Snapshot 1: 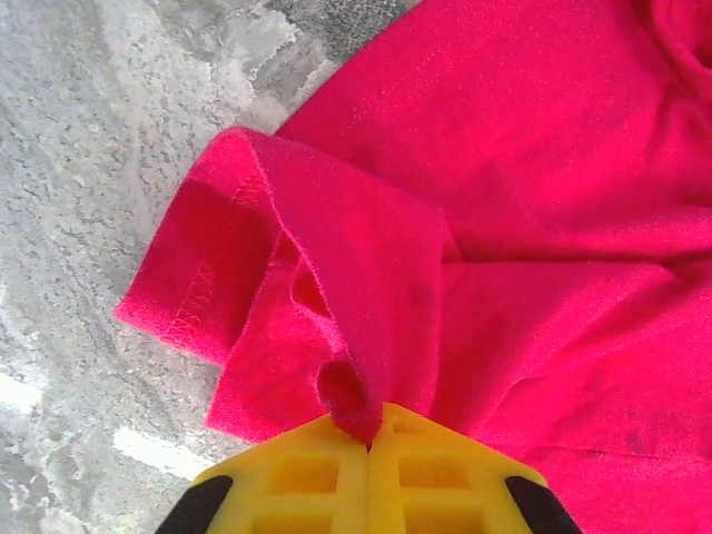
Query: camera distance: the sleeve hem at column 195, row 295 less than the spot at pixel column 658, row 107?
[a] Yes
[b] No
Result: a
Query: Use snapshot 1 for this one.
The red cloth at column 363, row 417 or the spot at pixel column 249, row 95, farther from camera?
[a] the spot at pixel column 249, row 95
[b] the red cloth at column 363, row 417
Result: a
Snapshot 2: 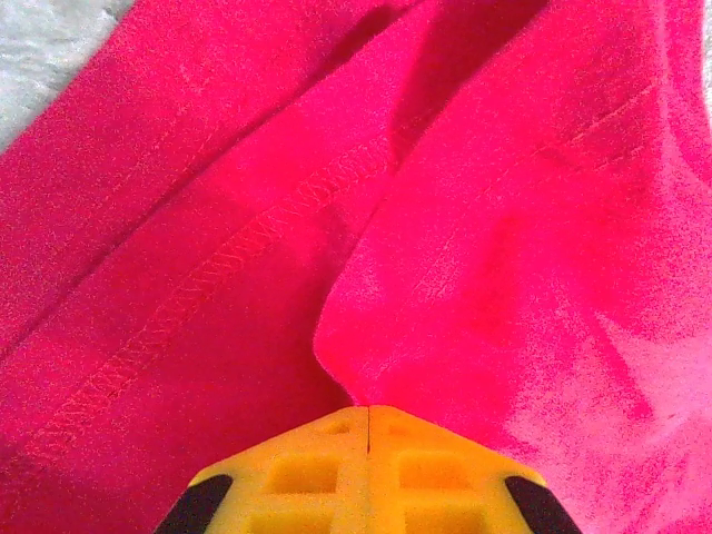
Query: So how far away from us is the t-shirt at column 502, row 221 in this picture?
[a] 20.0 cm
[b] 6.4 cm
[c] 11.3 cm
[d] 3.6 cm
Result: c
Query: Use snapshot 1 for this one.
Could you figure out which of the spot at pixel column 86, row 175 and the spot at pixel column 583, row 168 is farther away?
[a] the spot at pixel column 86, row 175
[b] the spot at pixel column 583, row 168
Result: b
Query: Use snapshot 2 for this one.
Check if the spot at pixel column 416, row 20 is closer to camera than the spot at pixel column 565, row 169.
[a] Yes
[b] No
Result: a
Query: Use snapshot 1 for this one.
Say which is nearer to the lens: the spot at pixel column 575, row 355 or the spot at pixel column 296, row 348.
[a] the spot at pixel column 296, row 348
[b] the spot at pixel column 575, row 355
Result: a
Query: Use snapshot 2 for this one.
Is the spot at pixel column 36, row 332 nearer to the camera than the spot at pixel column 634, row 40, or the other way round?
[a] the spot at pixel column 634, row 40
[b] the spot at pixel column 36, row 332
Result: b
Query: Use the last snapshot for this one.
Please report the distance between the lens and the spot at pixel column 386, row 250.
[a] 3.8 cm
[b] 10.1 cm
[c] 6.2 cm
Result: b
